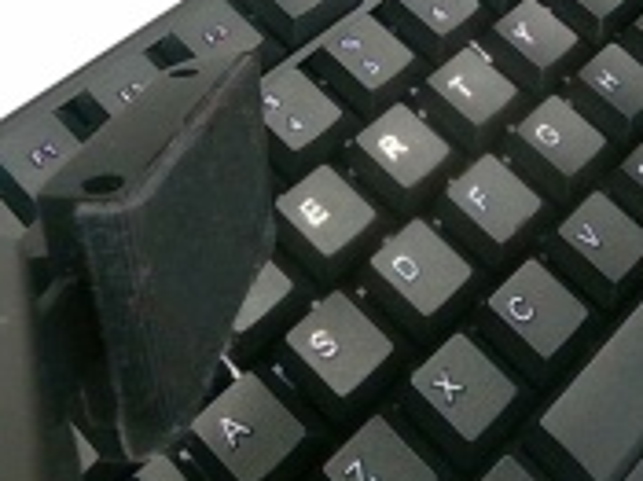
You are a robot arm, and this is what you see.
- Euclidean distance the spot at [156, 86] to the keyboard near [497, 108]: 0.071 m
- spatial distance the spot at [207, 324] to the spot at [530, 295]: 0.062 m
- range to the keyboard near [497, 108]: 0.147 m
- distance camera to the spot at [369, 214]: 0.140 m
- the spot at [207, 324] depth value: 0.096 m
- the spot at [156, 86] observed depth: 0.100 m
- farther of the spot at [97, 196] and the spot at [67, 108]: the spot at [67, 108]
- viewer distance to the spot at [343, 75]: 0.152 m
